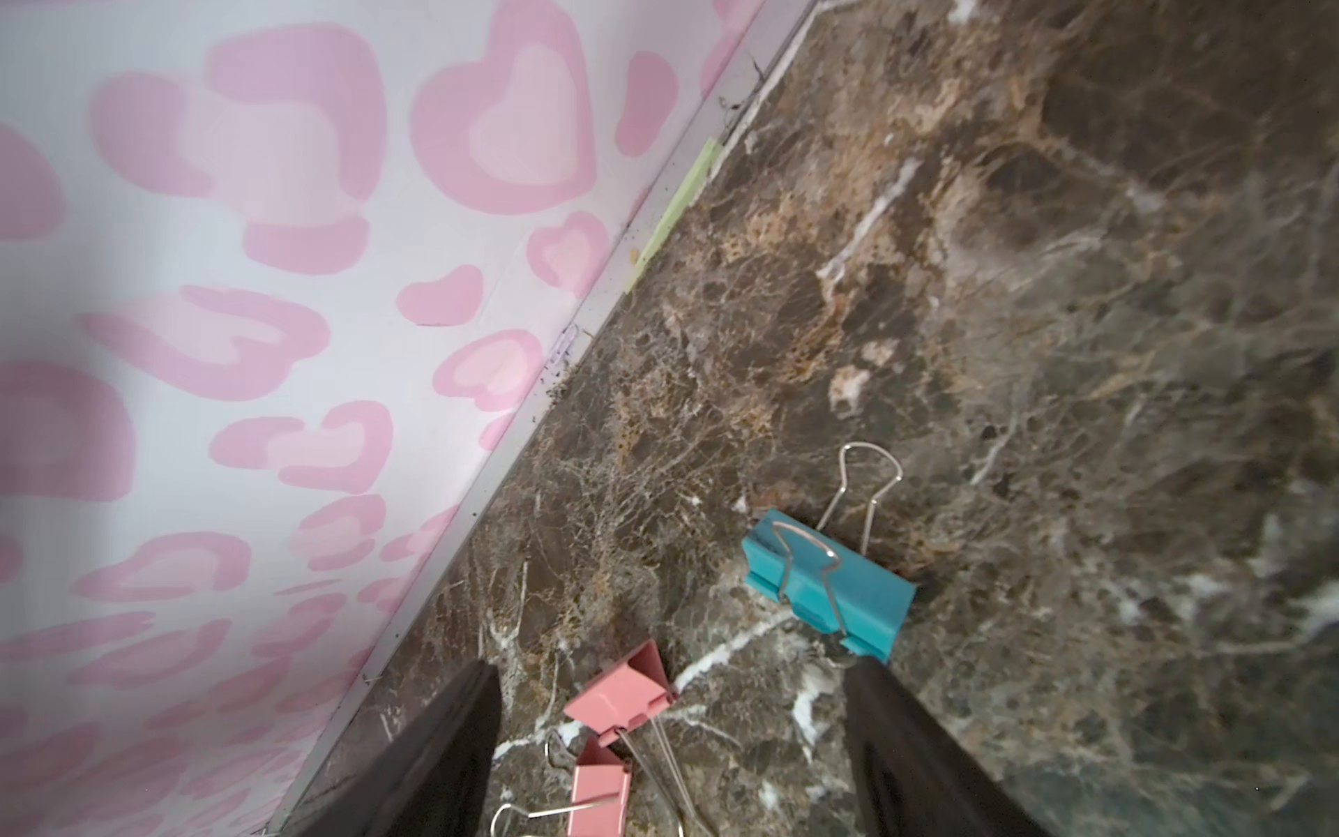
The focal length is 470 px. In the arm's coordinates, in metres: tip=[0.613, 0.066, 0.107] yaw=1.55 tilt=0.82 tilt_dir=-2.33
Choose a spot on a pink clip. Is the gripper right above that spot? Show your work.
Pink clip: pixel (630, 692)
Where the gripper would land: (804, 599)
Gap right in the image ≈ -0.078 m
Gap up in the image ≈ -0.052 m
Image right, in the arm's axes = (cos(yaw), sin(yaw)) = (cos(1.55), sin(1.55)) = (0.021, 1.000)
Image up, in the arm's axes = (-sin(yaw), cos(yaw)) = (-1.000, 0.021)
Move = gap right × image right + gap up × image up = -0.078 × (0.021, 1.000) + (-0.052) × (-1.000, 0.021) = (0.050, -0.079) m
Target = tip + move = (0.613, 0.066) + (0.050, -0.079) = (0.663, -0.013) m
Distance to move = √(0.050² + (-0.079)²) = 0.093 m
Lined up (within 0.02 m)? 0.093 ≥ 0.02, so no
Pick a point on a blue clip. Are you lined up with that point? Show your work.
Blue clip: pixel (839, 591)
Where the gripper would land: (804, 599)
Gap right in the image ≈ 0.011 m
Gap up in the image ≈ 0.005 m
Image right, in the arm's axes = (cos(yaw), sin(yaw)) = (cos(1.55), sin(1.55)) = (0.021, 1.000)
Image up, in the arm's axes = (-sin(yaw), cos(yaw)) = (-1.000, 0.021)
Move = gap right × image right + gap up × image up = 0.011 × (0.021, 1.000) + 0.005 × (-1.000, 0.021) = (-0.005, 0.011) m
Target = tip + move = (0.613, 0.066) + (-0.005, 0.011) = (0.608, 0.077) m
Distance to move = √((-0.005)² + 0.011²) = 0.012 m
Lined up (within 0.02 m)? 0.012 < 0.02, so yes
